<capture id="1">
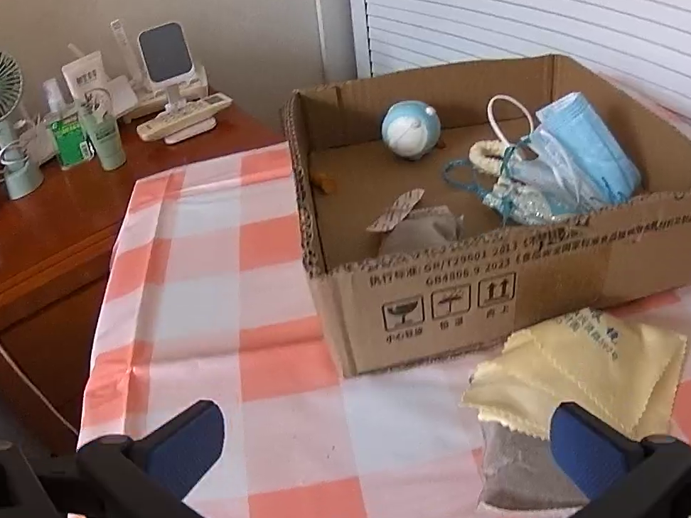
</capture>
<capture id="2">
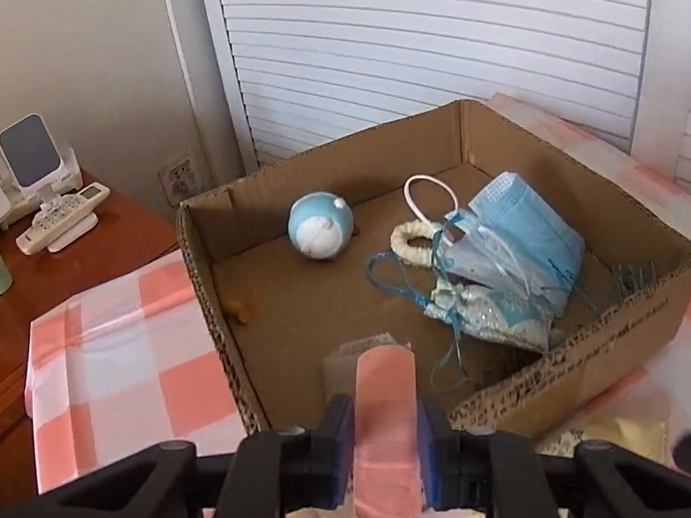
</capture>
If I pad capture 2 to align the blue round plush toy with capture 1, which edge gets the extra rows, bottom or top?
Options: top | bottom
bottom
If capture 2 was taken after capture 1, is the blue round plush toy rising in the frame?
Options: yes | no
no
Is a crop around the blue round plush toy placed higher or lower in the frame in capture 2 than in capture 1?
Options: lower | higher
lower
